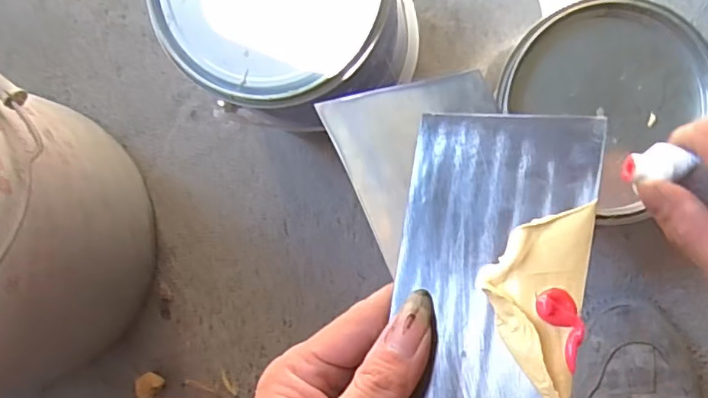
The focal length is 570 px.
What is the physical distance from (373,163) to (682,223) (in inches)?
5.70

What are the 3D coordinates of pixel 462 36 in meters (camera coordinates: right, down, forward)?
(0.095, -0.139, 0.497)

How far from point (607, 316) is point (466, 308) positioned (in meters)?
0.274

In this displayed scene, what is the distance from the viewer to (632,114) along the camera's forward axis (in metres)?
0.390

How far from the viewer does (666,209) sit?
0.256 m

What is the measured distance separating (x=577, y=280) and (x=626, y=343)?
0.878 feet

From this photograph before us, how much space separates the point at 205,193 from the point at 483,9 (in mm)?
295

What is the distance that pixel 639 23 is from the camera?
38.2cm

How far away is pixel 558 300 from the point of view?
0.196 m

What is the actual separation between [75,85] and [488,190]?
1.570ft

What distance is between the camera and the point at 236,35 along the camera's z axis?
0.367m

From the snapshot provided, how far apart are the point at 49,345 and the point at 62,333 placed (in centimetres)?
1.2

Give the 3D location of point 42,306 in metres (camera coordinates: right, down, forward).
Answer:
(-0.204, 0.072, 0.400)

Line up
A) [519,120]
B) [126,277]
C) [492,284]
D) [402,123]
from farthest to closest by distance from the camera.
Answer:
[126,277]
[402,123]
[519,120]
[492,284]

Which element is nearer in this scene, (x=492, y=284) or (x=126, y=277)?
(x=492, y=284)

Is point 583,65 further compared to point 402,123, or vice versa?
point 583,65

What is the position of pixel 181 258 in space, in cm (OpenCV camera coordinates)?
(-15.6, 5.6, 54.6)

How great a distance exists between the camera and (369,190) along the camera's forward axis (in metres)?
0.258

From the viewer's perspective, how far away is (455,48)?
19.57 inches

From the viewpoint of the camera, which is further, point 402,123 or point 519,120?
point 402,123

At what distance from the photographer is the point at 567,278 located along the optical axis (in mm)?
199

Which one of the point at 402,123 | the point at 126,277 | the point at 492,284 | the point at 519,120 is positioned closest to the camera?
the point at 492,284

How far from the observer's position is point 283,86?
1.189 ft
